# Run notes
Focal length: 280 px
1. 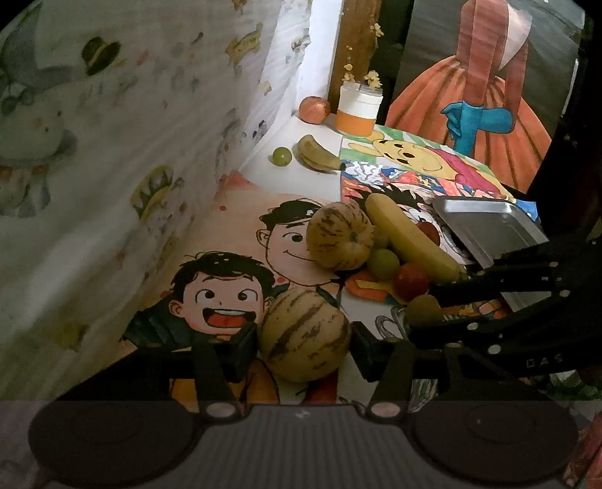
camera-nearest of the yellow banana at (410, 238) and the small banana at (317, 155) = the yellow banana
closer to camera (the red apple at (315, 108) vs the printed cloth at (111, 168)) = the printed cloth
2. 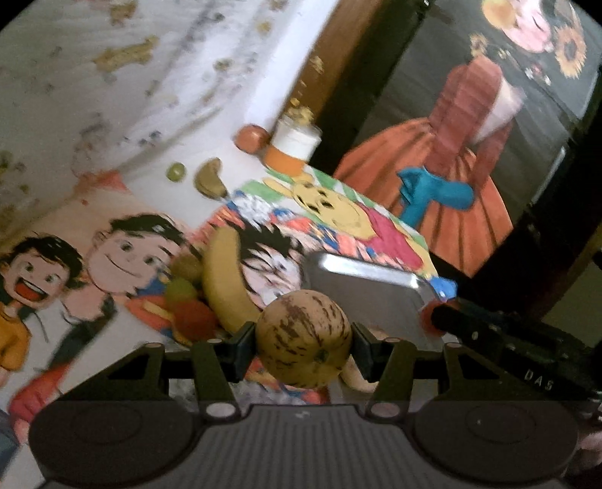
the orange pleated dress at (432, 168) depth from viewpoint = 730 mm
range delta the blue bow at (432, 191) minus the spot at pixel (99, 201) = 526 mm
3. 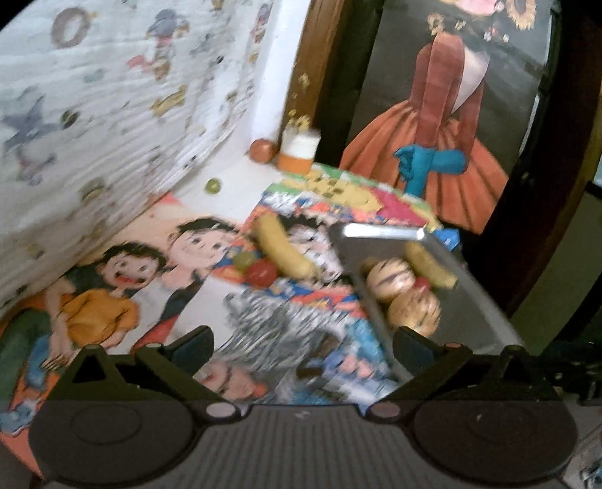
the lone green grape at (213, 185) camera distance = 446 mm
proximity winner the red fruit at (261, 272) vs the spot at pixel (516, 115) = the red fruit at (261, 272)
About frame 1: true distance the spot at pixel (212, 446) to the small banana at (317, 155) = 354 mm
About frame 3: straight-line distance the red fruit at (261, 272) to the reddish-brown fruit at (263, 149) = 432 mm
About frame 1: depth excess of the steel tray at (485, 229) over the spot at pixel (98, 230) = 231 mm
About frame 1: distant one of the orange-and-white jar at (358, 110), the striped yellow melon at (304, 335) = the orange-and-white jar
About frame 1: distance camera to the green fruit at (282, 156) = 355 mm
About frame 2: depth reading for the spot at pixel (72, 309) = 149 mm
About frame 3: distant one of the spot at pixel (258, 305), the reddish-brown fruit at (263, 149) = the reddish-brown fruit at (263, 149)
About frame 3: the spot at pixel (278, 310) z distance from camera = 258 mm
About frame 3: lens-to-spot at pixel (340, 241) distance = 385 mm
